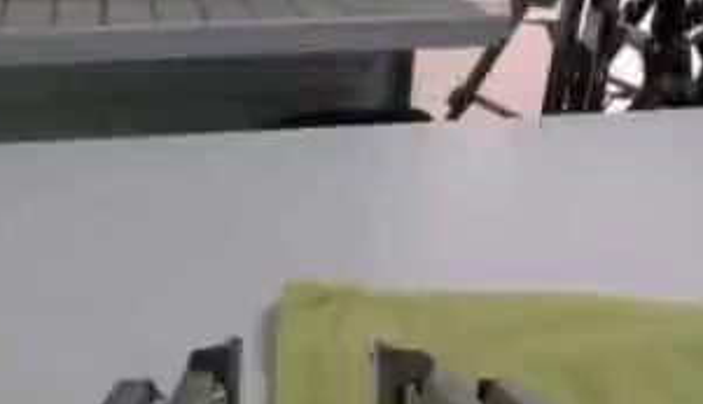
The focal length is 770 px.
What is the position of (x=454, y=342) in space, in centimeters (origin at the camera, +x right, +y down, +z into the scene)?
(3.6, 5.1, 29.0)

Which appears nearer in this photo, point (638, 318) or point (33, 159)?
point (638, 318)

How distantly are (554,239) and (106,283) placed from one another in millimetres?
202

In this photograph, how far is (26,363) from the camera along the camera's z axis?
25.7cm

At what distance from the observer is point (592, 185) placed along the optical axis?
16.56 inches

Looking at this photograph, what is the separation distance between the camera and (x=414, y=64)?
4.416ft

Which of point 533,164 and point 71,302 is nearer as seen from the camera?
point 71,302

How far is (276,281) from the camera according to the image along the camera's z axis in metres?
0.316

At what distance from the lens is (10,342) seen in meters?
0.266

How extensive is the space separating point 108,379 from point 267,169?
175 millimetres

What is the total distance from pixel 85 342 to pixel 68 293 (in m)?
0.033

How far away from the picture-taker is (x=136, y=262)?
0.318 meters

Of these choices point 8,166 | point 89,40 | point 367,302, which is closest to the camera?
point 367,302

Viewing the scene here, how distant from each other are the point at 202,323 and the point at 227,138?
0.567ft

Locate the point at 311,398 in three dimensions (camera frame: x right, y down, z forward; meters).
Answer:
(-0.014, 0.065, 0.257)

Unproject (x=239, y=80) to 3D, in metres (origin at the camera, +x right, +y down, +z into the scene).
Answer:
(-0.182, -0.195, 1.220)

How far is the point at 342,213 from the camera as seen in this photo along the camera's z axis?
370mm

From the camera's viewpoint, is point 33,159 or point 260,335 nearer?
point 260,335

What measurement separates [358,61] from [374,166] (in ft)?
2.900

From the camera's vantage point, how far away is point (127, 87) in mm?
1165

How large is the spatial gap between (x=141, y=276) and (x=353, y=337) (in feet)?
0.300

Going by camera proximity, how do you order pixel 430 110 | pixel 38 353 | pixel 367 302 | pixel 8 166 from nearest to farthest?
1. pixel 38 353
2. pixel 367 302
3. pixel 8 166
4. pixel 430 110

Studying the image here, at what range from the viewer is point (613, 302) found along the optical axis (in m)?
0.323
